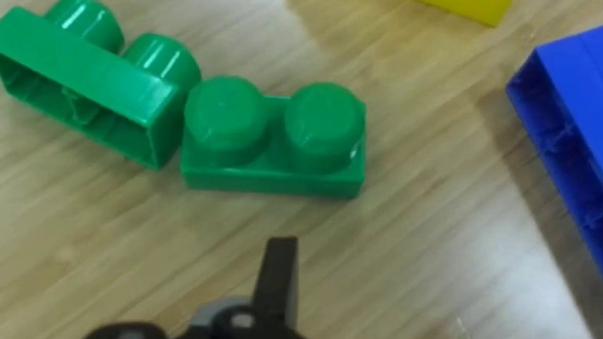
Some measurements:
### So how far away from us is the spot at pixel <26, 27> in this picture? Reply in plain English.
Close to 21.2 centimetres.

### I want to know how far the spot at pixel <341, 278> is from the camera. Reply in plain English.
Roughly 21.7 centimetres.

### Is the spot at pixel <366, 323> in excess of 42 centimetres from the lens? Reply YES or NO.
NO

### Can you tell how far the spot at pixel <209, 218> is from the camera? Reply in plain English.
I'd estimate 22.2 centimetres.

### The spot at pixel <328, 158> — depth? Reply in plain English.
It's 19.8 centimetres away.

